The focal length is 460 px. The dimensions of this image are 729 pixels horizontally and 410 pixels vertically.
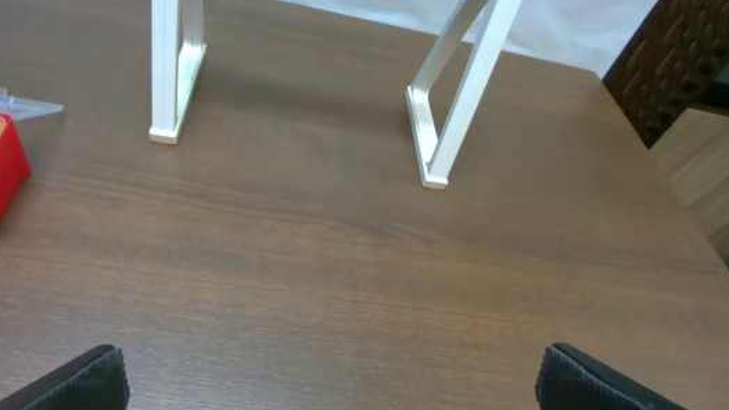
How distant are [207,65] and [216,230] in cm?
24.0

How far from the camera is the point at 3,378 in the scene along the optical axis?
0.878ft

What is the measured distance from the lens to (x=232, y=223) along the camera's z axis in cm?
39.3

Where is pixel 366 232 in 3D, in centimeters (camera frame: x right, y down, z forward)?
(0.1, 2.6, 43.1)

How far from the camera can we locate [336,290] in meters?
0.38

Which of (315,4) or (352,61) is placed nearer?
(352,61)

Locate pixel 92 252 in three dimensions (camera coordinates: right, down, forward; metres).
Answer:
(-0.213, 0.037, 0.337)

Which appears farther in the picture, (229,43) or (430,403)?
(229,43)

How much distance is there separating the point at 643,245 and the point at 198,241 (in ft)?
1.58

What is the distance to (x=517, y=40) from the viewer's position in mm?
761

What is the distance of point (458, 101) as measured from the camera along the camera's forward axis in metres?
0.44

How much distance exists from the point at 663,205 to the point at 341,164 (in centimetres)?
42.1

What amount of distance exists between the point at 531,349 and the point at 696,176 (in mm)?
992

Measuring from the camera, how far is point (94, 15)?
1.717ft

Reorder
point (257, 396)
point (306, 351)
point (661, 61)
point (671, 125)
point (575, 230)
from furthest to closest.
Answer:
point (671, 125)
point (661, 61)
point (575, 230)
point (306, 351)
point (257, 396)

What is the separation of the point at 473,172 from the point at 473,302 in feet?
0.58

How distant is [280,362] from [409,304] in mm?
123

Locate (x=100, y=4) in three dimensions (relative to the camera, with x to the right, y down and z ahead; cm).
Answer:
(-32.8, -24.9, 54.0)

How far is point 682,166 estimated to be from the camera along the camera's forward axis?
110.4 centimetres

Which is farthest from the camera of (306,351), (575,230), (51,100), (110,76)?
(575,230)

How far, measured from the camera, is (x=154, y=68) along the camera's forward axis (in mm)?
387

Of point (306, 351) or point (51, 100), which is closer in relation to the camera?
point (306, 351)

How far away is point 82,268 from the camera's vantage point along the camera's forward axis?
32.8 centimetres
